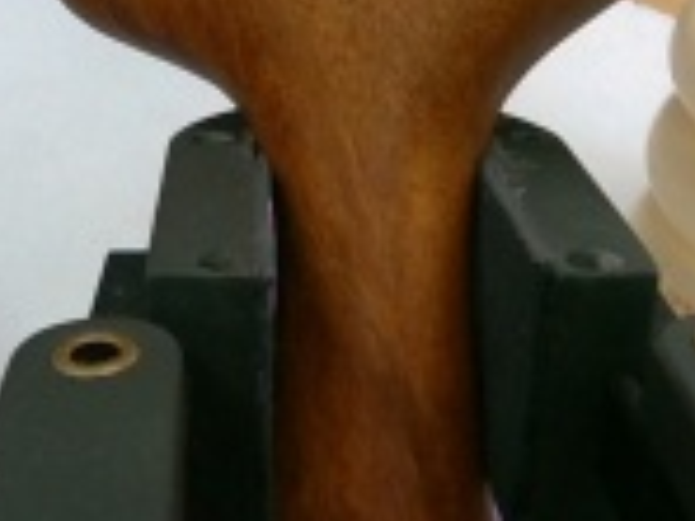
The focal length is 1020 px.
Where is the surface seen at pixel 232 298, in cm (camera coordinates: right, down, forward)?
(-0.8, 0.3, 7.4)

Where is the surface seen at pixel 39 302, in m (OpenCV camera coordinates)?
(-0.095, 0.013, 0.311)

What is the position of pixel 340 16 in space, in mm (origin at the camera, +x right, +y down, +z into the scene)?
(-1, -22, 89)

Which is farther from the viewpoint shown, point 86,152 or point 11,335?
point 86,152

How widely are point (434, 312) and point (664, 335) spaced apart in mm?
20

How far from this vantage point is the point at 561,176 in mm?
91

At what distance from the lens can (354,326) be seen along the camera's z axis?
0.087 metres

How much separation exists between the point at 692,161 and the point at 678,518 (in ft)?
0.726

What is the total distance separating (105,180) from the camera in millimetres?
365

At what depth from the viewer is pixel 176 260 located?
75mm

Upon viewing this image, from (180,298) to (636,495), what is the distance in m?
0.036

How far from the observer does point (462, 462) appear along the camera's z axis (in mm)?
86

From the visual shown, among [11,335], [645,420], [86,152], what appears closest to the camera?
[645,420]

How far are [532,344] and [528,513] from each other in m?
0.015

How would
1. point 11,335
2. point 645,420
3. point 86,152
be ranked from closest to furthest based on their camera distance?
point 645,420
point 11,335
point 86,152

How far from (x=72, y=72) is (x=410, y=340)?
377 mm

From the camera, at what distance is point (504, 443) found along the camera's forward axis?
3.27 inches

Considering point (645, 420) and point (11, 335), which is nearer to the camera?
point (645, 420)

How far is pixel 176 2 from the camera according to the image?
0.090m

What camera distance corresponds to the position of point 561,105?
0.427 m

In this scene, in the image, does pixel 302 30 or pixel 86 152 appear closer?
pixel 302 30

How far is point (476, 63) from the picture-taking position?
9.3 cm

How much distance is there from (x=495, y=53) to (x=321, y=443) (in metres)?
0.038
